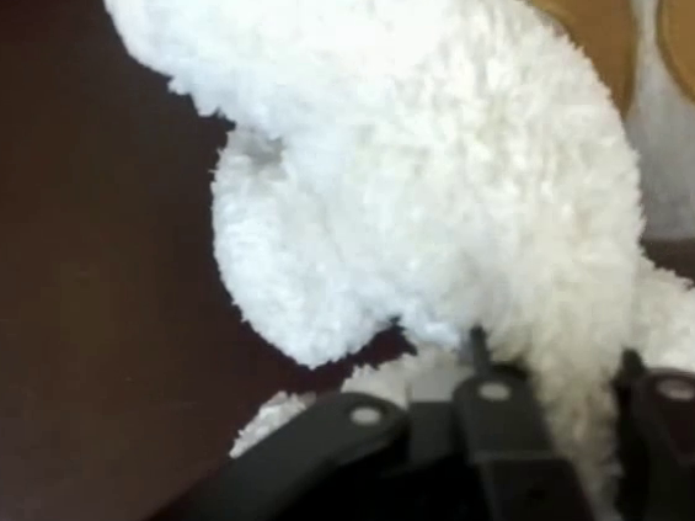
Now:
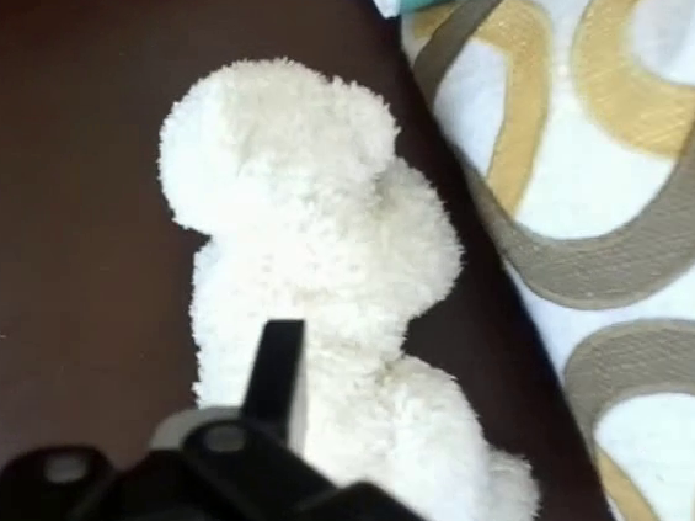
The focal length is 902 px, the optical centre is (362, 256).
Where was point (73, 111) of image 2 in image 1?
[35, 87]
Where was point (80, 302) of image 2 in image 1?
[49, 313]
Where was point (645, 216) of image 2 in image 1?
out of view
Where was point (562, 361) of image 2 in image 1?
hidden
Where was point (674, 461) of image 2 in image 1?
out of view
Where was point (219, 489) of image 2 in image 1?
on the gripper
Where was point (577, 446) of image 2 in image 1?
hidden
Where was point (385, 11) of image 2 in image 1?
out of view
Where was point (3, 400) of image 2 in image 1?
out of view
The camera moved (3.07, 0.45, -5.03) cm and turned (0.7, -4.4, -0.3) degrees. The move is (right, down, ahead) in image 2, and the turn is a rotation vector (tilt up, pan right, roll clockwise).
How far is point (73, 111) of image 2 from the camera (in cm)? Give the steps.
In image 1: (35, 87)
Lens distortion: small
Corrected for the turn = (35, 87) rotated by (-0.7, 4.4, 0.3) degrees = (113, 101)
Shift in x = 113 − 73 = 40 px
Pixels from centre = 113 − 362 = -249 px
Depth = (focal length × move right − pixels from centre × move ahead) / shift = (902 × 3.07 − (-249) × (-5.03)) / 40 = (2769.14 − 1252.47) / 40 = 1516.67 / 40 = 37.9 cm
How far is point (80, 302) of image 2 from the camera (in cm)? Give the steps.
In image 1: (49, 313)
Lens distortion: small
Corrected for the turn = (49, 313) rotated by (-0.7, 4.4, 0.3) degrees = (124, 321)
Shift in x = 124 − 80 = 44 px
Pixels from centre = 124 − 362 = -238 px
Depth = (focal length × move right − pixels from centre × move ahead) / shift = (902 × 3.07 − (-238) × (-5.03)) / 44 = (2769.14 − 1197.14) / 44 = 1572 / 44 = 35.7 cm
